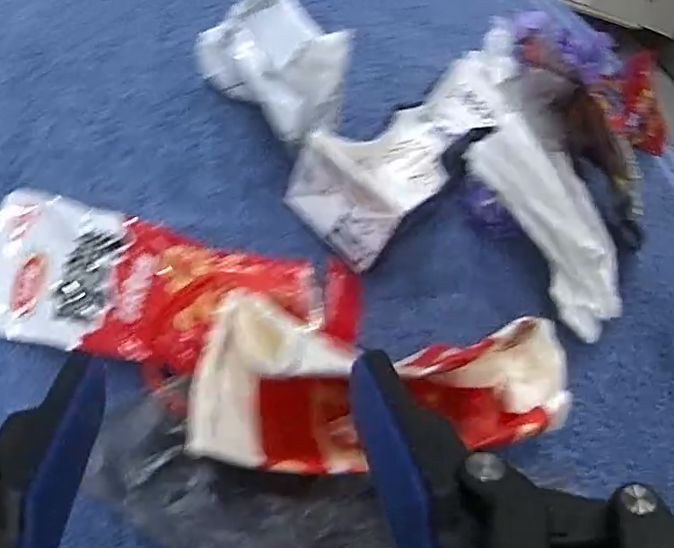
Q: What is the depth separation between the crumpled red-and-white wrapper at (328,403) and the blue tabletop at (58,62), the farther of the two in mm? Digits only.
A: 91
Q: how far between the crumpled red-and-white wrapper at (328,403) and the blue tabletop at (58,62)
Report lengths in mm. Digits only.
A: 226
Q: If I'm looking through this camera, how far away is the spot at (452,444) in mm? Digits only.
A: 91
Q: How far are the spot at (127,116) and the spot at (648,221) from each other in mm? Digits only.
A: 328
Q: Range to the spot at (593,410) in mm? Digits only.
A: 232
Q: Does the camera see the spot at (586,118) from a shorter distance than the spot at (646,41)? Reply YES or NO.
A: YES
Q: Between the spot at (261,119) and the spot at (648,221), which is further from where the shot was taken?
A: spot at (648,221)
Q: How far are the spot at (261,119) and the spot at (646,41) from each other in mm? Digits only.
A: 2309
